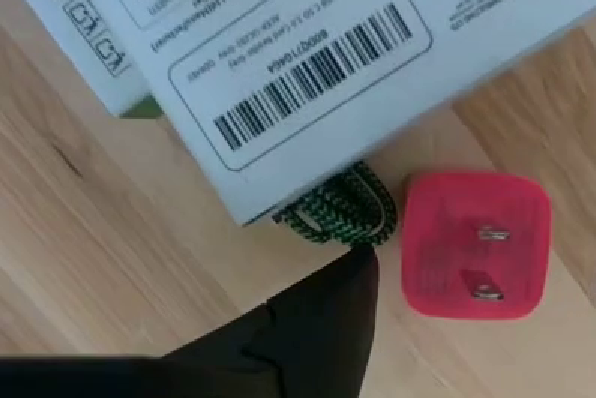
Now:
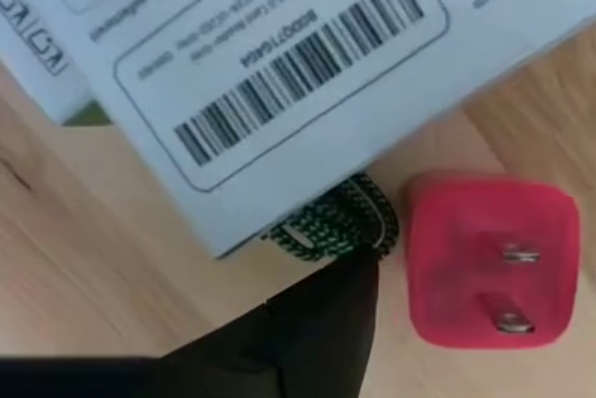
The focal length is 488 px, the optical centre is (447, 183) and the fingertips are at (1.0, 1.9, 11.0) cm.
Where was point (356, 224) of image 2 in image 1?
[359, 211]
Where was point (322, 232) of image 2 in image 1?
[329, 216]
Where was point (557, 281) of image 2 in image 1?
[531, 261]
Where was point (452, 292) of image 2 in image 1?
[440, 269]
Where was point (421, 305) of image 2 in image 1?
[412, 280]
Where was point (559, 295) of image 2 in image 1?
[533, 273]
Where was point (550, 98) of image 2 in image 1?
[535, 103]
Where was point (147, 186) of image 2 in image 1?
[183, 171]
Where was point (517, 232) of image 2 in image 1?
[498, 218]
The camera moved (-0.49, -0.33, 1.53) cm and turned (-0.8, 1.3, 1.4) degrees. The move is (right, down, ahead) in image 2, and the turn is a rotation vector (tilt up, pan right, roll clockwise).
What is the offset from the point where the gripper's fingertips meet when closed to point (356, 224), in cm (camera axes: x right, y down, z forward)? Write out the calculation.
Match in image 1: (359, 211)
Lens distortion: small
With the camera's turn undone = (359, 211) rotated by (0.8, -1.3, -1.4) degrees = (348, 207)
Shift in y = 207 - 224 = -17 px
Pixels from centre = 207 - 183 = 24 px
Depth = (focal length · move down - pixels from centre · move ahead) / shift = (488 · (-0.33) - 24 · 1.53) / (-17) = (-161.04 - 36.72) / (-17) = -197.76 / (-17) = 11.6 cm
Right of the camera = (x - centre x) · depth / focal length = (356 - 447) · 11.6 / 488 = -2.2 cm
Down from the camera = (y - centre y) · depth / focal length = (224 - 183) · 11.6 / 488 = 1.0 cm
From the fingertips = (right, down, depth) - fingertips = (-2.2, 1.0, 11.6) - (1.0, 1.9, 11.0) = (-3.2, -0.9, 0.6) cm
Between the fingers? maybe
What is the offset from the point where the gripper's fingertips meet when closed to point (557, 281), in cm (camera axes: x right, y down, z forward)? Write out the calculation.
Match in image 1: (531, 261)
Lens distortion: small
With the camera's turn undone = (531, 261) rotated by (0.8, -1.3, -1.4) degrees = (521, 252)
Shift in x = 521 - 557 = -36 px
Pixels from centre = 521 - 447 = 74 px
Depth = (focal length · move right - pixels from centre · move ahead) / shift = (488 · (-0.49) - 74 · 1.53) / (-36) = (-239.12 - 113.22) / (-36) = -352.34 / (-36) = 9.8 cm
Right of the camera = (x - centre x) · depth / focal length = (557 - 447) · 9.8 / 488 = 2.2 cm
Down from the camera = (y - centre y) · depth / focal length = (281 - 183) · 9.8 / 488 = 2.0 cm
From the fingertips = (right, down, depth) - fingertips = (2.2, 2.0, 9.8) - (1.0, 1.9, 11.0) = (1.2, 0.1, -1.2) cm
Between the fingers? yes
